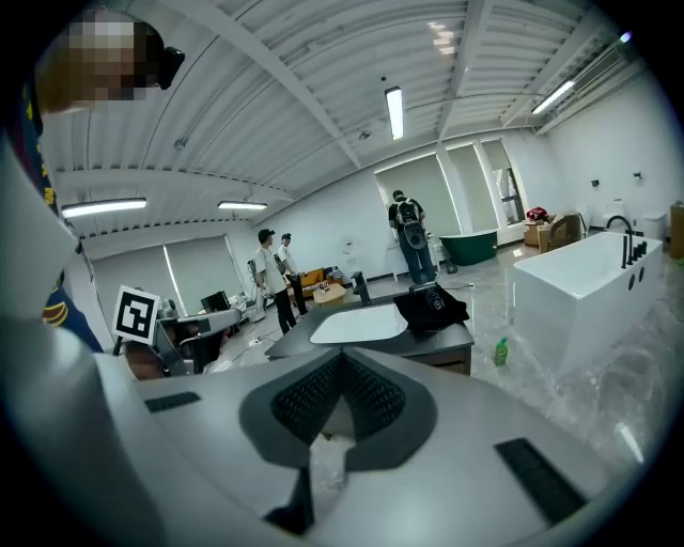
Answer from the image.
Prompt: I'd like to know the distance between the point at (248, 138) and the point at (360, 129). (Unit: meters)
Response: Around 1.68 m.

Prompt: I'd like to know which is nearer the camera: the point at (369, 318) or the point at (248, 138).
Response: The point at (369, 318).

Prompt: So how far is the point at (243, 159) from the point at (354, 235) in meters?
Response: Around 2.92 m.

